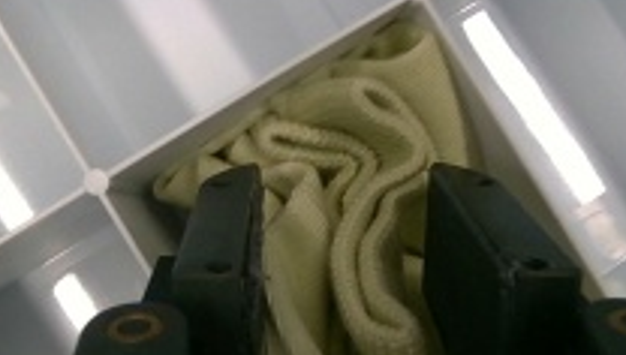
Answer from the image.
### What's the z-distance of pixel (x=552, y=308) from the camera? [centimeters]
Estimated at 6.6 centimeters.

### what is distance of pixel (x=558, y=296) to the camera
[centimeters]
It's 6.6 centimeters away.

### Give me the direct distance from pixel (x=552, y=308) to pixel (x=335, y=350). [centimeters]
I get 3.6 centimeters.

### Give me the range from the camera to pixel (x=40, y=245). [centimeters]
Approximately 12.1 centimeters.

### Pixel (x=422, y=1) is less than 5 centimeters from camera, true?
no

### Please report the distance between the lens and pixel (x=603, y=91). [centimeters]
Somewhere near 16.1 centimeters.

